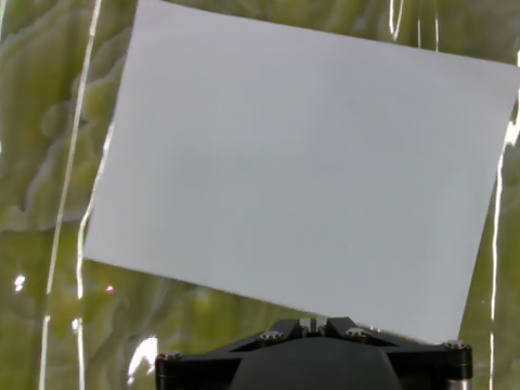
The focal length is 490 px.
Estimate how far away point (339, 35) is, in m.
0.38
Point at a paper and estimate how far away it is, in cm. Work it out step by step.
Pixel: (295, 191)
Endpoints: (115, 123), (486, 207)
Apparent size = √((486 − 115)² + (207 − 123)²) = 380 px
Real size ≈ 29.9 cm
Distance = focal length × real size ÷ apparent size = 490 × 29.9 ÷ 380 = 38.6 cm
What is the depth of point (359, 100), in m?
0.38
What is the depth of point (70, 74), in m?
0.40
